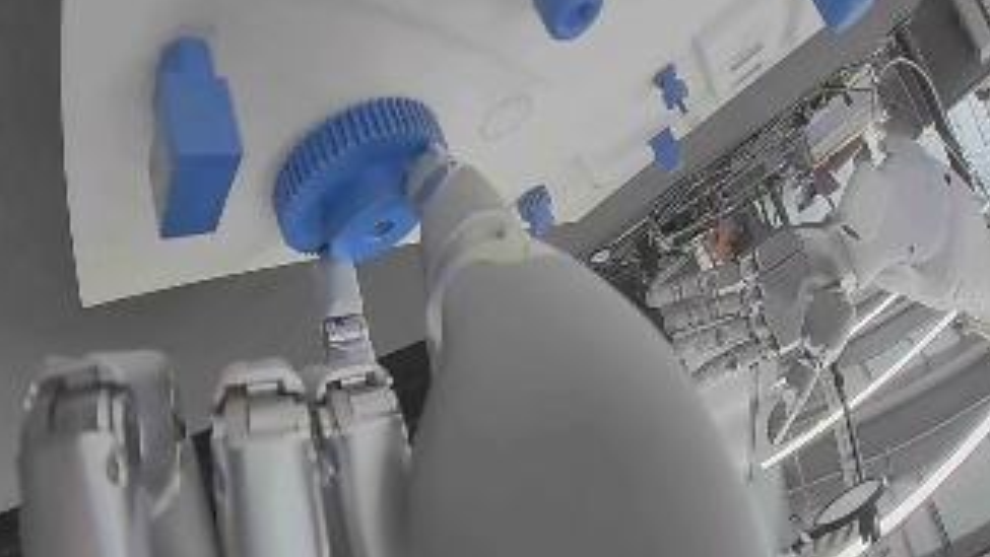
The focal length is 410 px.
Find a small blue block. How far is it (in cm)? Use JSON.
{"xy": [199, 132], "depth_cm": 6.0}
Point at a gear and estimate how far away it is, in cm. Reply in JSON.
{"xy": [351, 181], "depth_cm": 11.6}
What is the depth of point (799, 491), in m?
3.355
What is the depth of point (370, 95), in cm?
10.5
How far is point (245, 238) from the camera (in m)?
0.132
